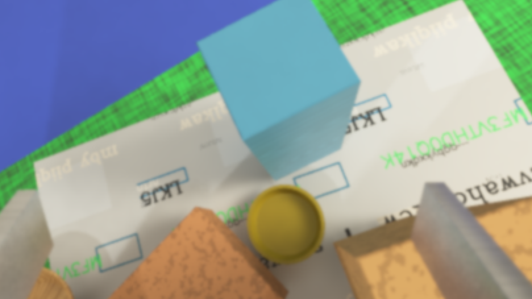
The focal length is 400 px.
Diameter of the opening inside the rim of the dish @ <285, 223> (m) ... 0.06
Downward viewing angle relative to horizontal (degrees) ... 77
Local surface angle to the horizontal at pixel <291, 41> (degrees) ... 0
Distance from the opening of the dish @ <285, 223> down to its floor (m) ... 0.01
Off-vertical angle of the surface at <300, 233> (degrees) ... 90
